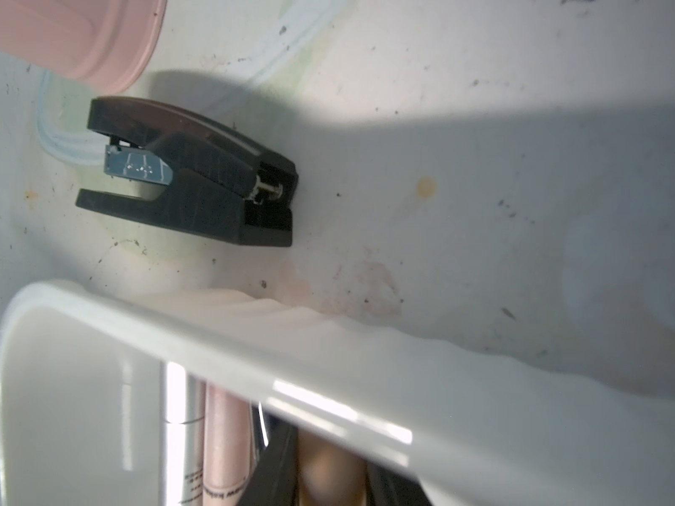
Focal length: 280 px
Is the target, the black stapler at (x=231, y=183), left or right of where the fingers are?
Left.

How far up or down in the gripper frame must the TCP shift to be aligned with the black stapler at (x=231, y=183)?
67 millimetres up.

Along the approach vector, what's the offset from the TCP to the black stapler at (x=231, y=183)?
~34 millimetres.

